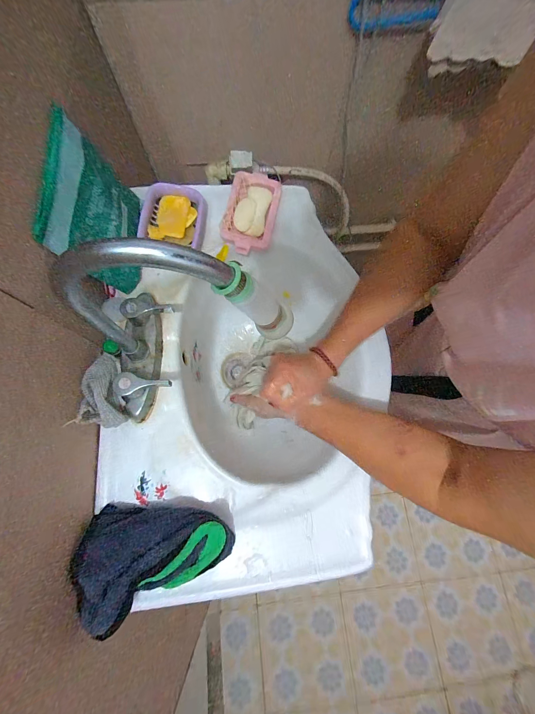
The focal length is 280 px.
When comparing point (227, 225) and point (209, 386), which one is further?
point (209, 386)

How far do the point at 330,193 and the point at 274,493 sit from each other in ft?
2.442

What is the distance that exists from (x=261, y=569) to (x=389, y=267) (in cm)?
40.0

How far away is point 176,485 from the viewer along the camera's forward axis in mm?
357

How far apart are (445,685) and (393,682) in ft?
0.533

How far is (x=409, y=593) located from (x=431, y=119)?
1.437 m

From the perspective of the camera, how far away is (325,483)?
1.244ft

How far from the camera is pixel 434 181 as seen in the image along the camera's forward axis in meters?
0.709

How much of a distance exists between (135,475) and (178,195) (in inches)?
16.56

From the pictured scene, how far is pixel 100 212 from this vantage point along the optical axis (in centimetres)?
36.2

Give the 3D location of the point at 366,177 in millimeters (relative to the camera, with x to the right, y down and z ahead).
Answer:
(249, -450, 693)

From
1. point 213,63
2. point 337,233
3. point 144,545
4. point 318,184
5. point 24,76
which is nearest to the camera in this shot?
point 144,545

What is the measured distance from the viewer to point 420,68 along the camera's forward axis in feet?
1.694

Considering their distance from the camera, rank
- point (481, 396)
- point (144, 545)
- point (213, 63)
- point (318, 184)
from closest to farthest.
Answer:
1. point (481, 396)
2. point (144, 545)
3. point (213, 63)
4. point (318, 184)

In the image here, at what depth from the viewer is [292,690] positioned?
34.56 inches

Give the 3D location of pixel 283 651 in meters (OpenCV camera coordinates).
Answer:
(0.053, 0.990, 0.933)

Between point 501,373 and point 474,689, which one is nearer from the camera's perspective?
point 501,373

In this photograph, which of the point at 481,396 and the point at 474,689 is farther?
the point at 474,689

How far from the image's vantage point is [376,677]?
92.3cm

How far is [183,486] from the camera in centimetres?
35.9

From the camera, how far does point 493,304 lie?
222 millimetres

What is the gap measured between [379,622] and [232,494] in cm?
109.0

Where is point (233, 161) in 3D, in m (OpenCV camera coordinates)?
(-0.074, -0.428, 0.606)
